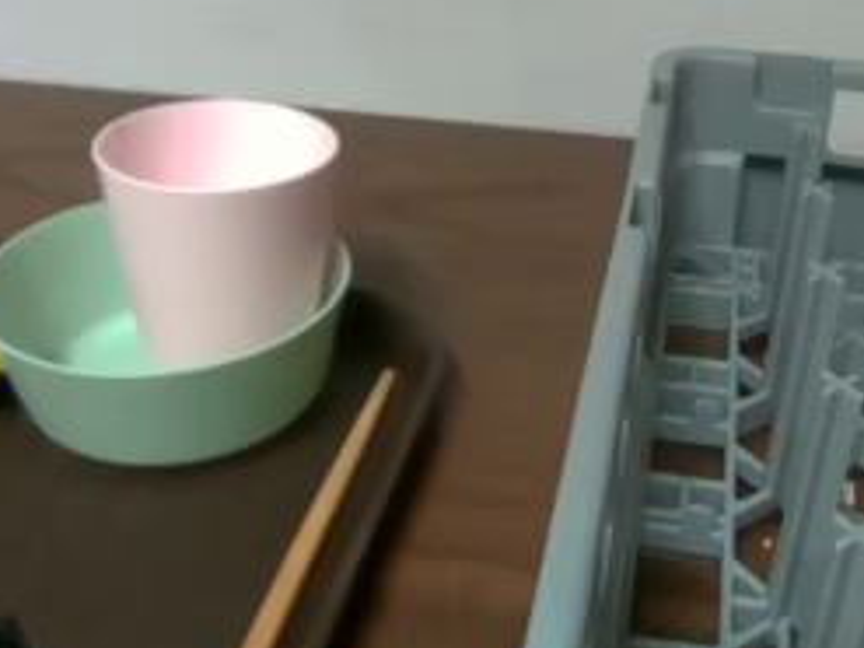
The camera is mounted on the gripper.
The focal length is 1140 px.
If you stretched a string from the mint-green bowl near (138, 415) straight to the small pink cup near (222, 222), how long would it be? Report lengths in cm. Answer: about 6.2 cm
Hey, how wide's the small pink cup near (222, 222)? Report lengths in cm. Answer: about 6.6 cm
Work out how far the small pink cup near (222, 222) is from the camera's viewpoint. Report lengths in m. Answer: about 0.336 m
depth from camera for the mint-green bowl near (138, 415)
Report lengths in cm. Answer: about 33.4 cm
